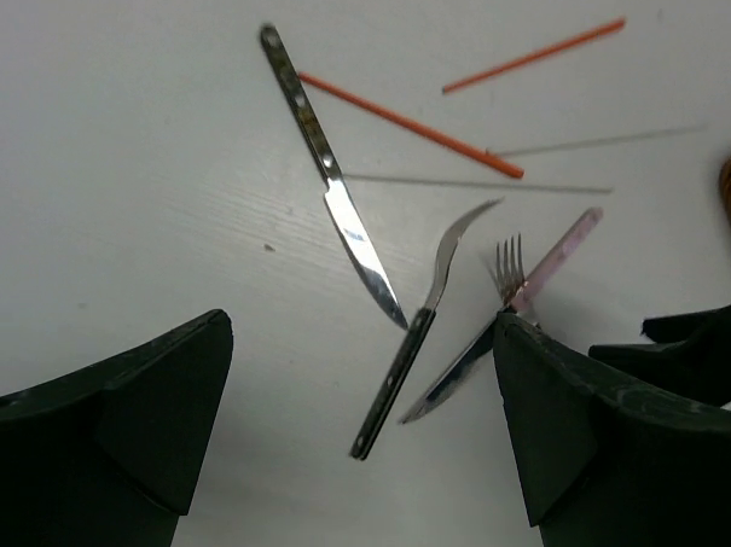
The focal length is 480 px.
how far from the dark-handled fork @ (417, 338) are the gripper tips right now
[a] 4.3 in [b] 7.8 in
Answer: [b] 7.8 in
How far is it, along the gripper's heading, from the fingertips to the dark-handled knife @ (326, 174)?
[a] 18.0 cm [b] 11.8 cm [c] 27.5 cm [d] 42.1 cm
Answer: [a] 18.0 cm
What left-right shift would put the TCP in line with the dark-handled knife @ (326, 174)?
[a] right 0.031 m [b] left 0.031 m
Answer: [b] left 0.031 m
